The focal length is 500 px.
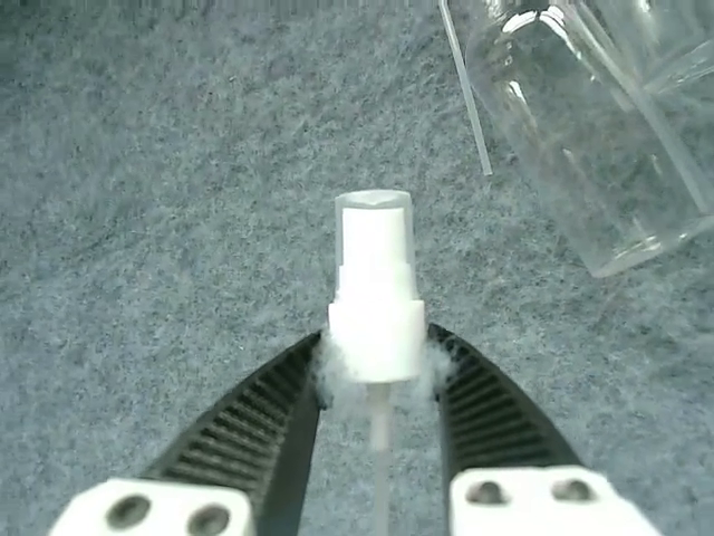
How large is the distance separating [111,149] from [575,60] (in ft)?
0.672

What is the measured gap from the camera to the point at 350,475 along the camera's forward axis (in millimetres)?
207

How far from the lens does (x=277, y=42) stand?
21.9cm

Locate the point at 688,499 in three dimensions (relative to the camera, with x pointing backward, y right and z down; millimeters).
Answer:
(-175, 115, 81)

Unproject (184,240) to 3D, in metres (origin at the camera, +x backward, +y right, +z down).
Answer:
(-0.228, -0.078, -0.012)

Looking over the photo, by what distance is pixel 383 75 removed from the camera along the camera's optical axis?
0.676 feet

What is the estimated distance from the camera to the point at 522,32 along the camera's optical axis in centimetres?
19.2

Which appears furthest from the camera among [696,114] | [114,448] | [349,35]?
[114,448]

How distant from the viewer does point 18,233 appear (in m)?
0.253

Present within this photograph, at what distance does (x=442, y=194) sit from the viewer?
0.199m

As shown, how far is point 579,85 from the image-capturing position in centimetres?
18.7

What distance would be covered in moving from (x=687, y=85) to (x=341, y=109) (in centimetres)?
12.7

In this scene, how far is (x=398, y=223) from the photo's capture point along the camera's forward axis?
0.367 feet

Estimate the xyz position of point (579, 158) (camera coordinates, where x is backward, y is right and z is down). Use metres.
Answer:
(-0.186, 0.082, -0.040)

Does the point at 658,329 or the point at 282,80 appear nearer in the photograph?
the point at 658,329

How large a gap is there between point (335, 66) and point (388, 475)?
16.9cm

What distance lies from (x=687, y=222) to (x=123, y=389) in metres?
0.243

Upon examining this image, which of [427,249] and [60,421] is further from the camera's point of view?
[60,421]

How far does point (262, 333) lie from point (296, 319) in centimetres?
1.6

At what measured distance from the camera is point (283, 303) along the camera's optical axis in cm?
21.5

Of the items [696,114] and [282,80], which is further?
[282,80]

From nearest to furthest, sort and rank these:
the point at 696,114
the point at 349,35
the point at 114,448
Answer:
the point at 696,114 → the point at 349,35 → the point at 114,448

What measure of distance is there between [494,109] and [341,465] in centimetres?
15.4
